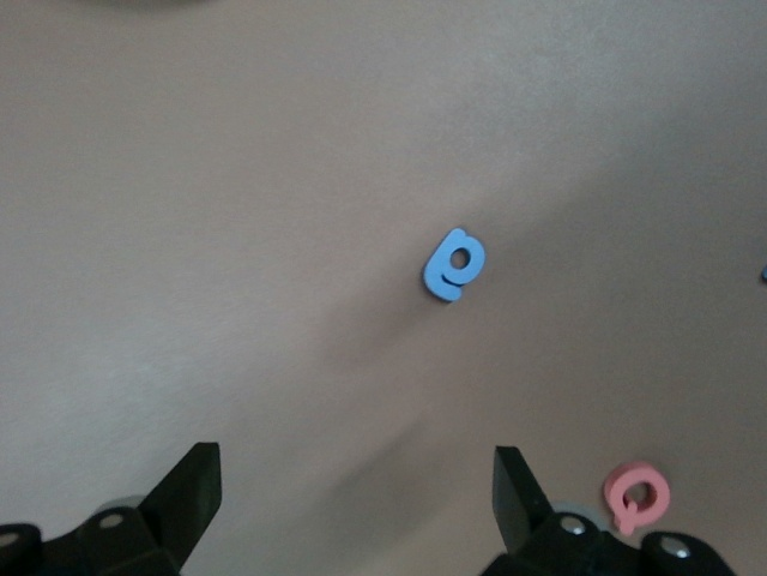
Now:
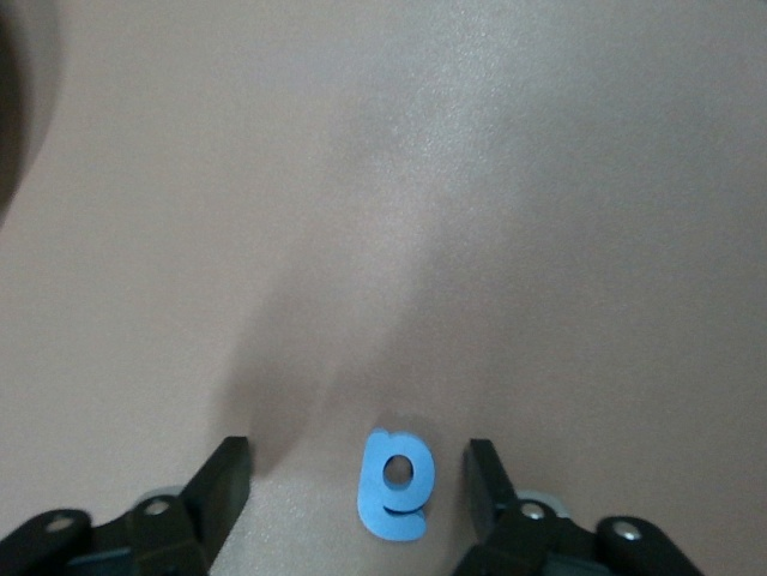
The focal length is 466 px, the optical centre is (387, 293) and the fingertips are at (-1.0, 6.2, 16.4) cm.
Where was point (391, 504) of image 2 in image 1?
[448, 273]
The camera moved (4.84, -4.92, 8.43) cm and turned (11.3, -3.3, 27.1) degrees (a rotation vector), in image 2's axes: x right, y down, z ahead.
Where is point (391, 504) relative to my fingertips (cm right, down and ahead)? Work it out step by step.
Same point in image 1: (448, 273)
Lens distortion: small
Corrected for the turn = (448, 273) rotated by (-11.3, 3.3, -27.1) degrees = (480, 330)
Shift in y = 330 - 504 = -174 px
Pixels from centre = 330 - 293 = 37 px
Depth = (focal length · move down - pixels from centre · move ahead) / shift = (466 · (-4.92) - 37 · 8.43) / (-174) = (-2292.72 - 311.91) / (-174) = -2604.63 / (-174) = 15.0 cm
Right of the camera = (x - centre x) · depth / focal length = (391 - 387) · 15.0 / 466 = 0.1 cm
Down from the camera = (y - centre y) · depth / focal length = (504 - 293) · 15.0 / 466 = 6.8 cm
Offset = (right, down, depth) - fingertips = (0.1, 6.8, 15.0) - (-1.0, 6.2, 16.4) = (1.1, 0.6, -1.4) cm
Would closing now pinch that exact spot? yes
